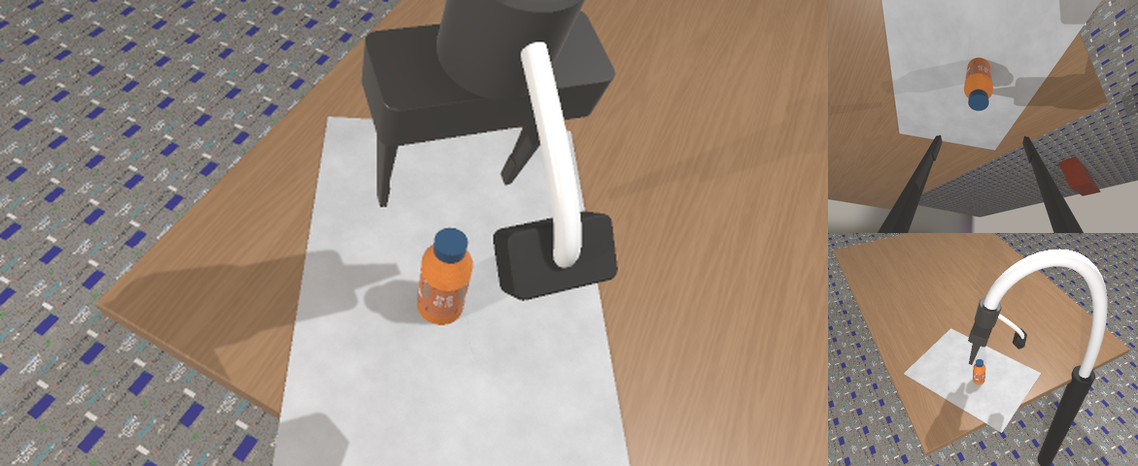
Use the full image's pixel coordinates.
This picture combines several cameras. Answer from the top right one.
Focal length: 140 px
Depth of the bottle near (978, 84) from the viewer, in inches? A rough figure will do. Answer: 8
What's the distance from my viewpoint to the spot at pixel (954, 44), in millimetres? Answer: 244
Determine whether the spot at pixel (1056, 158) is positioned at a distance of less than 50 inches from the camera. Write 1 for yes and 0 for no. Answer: 0
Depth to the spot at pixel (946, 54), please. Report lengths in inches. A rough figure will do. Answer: 10
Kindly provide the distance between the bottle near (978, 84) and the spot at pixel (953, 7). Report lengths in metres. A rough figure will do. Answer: 0.13
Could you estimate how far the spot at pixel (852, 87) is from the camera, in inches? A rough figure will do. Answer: 12
